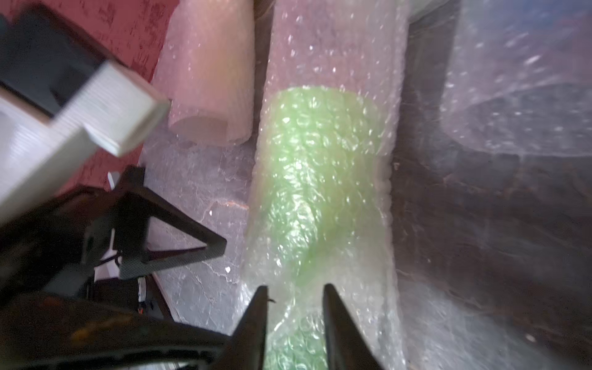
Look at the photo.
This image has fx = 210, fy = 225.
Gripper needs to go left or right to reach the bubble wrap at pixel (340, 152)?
right
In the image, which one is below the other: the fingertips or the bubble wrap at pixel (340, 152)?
the fingertips
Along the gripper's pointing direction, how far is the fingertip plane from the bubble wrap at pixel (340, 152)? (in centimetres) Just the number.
5
